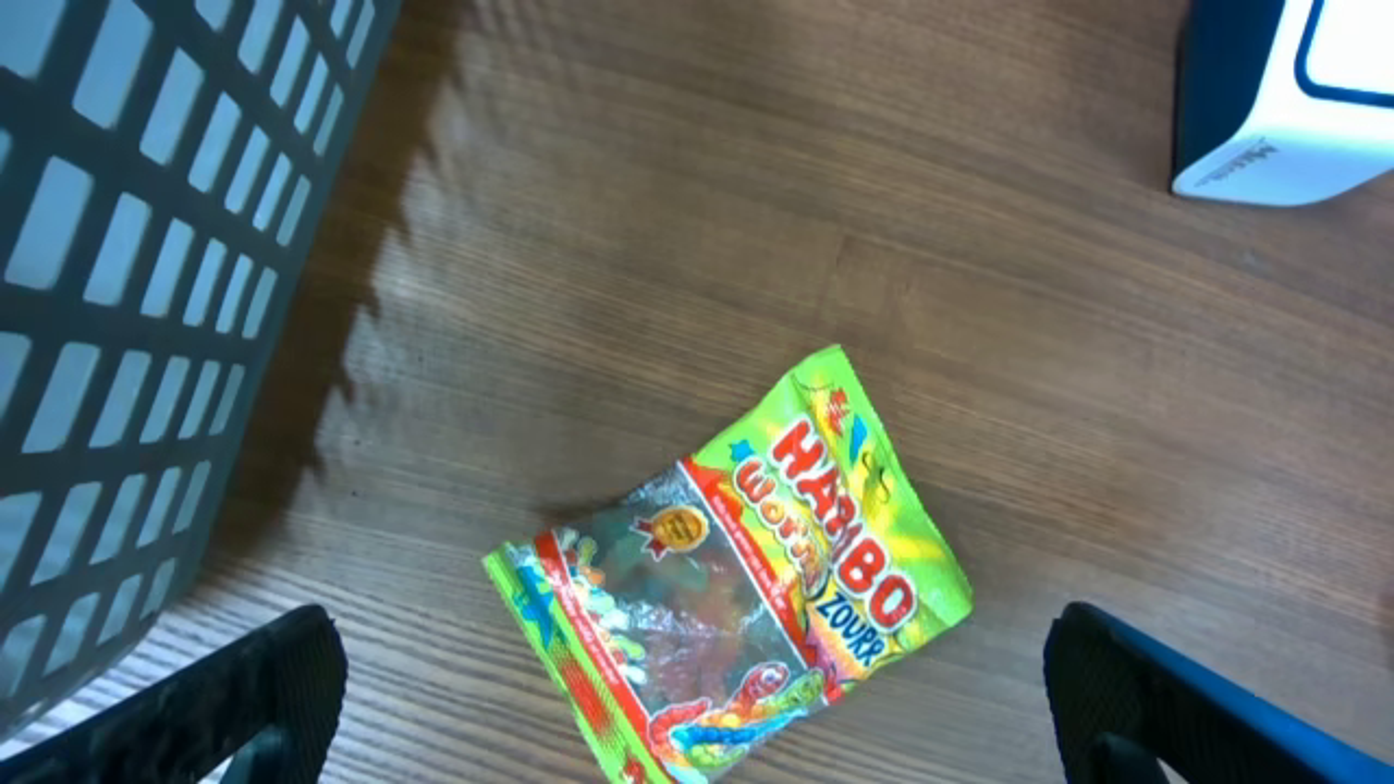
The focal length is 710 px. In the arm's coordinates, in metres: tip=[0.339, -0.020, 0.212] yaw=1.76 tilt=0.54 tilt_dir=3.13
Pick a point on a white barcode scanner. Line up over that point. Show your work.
White barcode scanner: at (1286, 77)
Going straight down, the gripper lands at: (637, 509)
Error right in the image ≈ 0.271 m
Error up in the image ≈ 0.185 m
Image right, in the arm's axes = (cos(yaw), sin(yaw)) = (cos(1.76), sin(1.76)) = (-0.188, 0.982)
Image up, in the arm's axes = (-sin(yaw), cos(yaw)) = (-0.982, -0.188)
Move = error right × image right + error up × image up = 0.271 × (-0.188, 0.982) + 0.185 × (-0.982, -0.188) = (-0.233, 0.231) m
Target = tip + move = (0.339, -0.020) + (-0.233, 0.231) = (0.106, 0.211) m
Distance to move = √((-0.233)² + 0.231²) = 0.328 m
Lined up to begin with (within 0.02 m)? 0.328 ≥ 0.02, so no
